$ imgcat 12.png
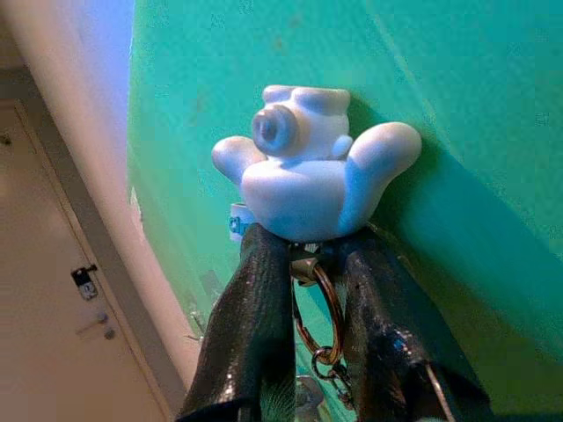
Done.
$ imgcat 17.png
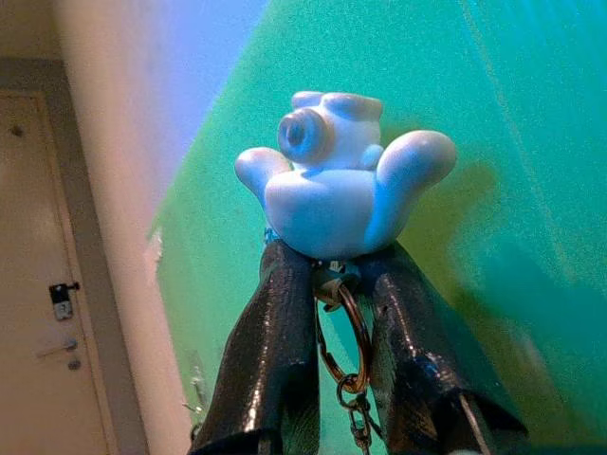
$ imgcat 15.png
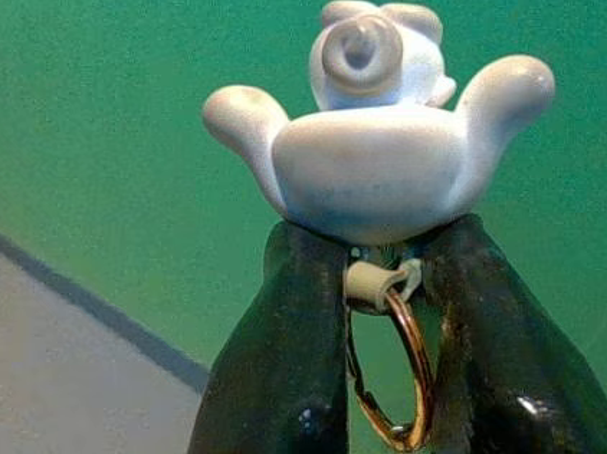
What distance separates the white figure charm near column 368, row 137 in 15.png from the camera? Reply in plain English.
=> I'd estimate 0.08m.
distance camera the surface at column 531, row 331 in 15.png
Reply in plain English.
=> The surface at column 531, row 331 in 15.png sits about 0.07m away.
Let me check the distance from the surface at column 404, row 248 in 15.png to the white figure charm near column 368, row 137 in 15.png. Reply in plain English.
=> About 0.02m.
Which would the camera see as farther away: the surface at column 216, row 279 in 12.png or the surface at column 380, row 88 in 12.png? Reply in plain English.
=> the surface at column 216, row 279 in 12.png
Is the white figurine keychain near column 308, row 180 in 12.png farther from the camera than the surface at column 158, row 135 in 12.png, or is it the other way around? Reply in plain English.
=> The farther one is the surface at column 158, row 135 in 12.png.
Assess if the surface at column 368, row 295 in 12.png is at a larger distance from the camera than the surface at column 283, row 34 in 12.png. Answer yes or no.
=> No.
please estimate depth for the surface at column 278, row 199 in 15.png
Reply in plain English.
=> It's roughly 0.09m from the lens.
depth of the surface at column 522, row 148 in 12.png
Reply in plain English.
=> I'd say 0.06m.
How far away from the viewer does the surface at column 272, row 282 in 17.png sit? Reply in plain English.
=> Close to 0.08m.
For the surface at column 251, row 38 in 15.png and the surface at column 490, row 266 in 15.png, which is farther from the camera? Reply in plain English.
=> The farther one is the surface at column 251, row 38 in 15.png.
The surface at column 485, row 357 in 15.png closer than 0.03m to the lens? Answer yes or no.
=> No.
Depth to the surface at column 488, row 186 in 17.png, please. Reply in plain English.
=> Estimated at 0.09m.
